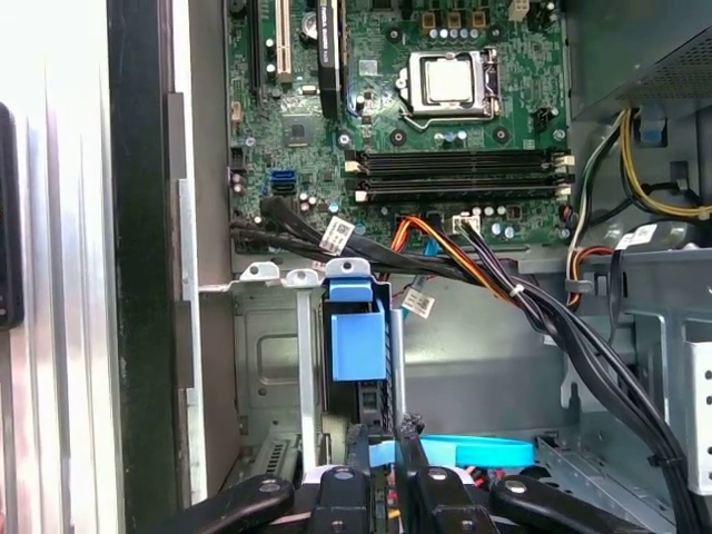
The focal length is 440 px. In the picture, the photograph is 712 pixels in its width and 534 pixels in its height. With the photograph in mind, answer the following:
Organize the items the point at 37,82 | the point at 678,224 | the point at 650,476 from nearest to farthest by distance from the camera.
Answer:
1. the point at 650,476
2. the point at 678,224
3. the point at 37,82

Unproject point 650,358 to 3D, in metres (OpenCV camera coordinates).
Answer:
(0.208, 0.061, 0.308)

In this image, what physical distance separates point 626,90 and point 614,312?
14.3cm

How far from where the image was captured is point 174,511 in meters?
0.151

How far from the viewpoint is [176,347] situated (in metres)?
0.156

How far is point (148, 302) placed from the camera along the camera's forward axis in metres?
0.152

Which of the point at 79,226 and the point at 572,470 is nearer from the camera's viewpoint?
the point at 572,470

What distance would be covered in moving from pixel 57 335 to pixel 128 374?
0.223 meters

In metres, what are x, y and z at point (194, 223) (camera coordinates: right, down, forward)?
(-0.059, -0.018, 0.161)

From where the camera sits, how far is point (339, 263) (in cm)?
17.1

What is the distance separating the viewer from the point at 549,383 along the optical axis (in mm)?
334

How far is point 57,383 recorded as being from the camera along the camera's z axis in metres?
0.322

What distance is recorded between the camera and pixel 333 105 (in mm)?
267

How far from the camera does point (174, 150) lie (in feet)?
0.517

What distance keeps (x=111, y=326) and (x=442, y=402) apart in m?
0.252

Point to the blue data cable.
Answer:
(467,450)

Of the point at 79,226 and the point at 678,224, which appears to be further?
the point at 79,226
